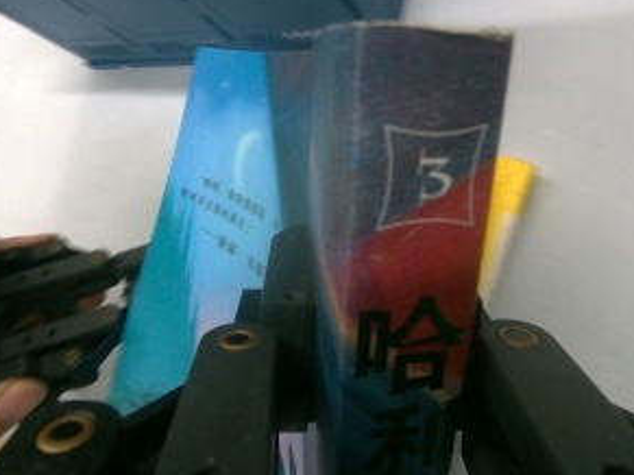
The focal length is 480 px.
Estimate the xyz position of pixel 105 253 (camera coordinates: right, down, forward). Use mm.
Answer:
(-100, 8, 222)

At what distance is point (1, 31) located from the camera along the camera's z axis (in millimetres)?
447

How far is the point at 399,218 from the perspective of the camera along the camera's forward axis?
0.192 feet

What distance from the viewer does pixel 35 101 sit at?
0.39 m

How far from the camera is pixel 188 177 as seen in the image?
0.18 meters

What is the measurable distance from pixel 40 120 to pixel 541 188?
14.88 inches

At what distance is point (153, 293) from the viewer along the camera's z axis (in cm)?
18.4

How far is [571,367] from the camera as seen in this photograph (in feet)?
0.22

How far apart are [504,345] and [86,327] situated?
0.18 meters

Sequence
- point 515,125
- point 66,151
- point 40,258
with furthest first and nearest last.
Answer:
point 66,151
point 40,258
point 515,125

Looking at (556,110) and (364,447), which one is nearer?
(364,447)

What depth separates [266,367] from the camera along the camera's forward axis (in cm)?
6.6

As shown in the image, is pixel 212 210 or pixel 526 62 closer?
pixel 212 210

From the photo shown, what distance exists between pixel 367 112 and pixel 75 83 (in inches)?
15.05

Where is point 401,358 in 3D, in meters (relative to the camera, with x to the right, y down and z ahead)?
(0.011, 0.016, 0.064)

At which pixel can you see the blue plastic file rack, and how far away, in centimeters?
(175, 3), 22.9 centimeters

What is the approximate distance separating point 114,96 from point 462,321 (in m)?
0.34

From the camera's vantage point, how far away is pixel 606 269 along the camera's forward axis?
169 millimetres

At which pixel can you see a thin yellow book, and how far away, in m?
[506, 208], 0.175 m
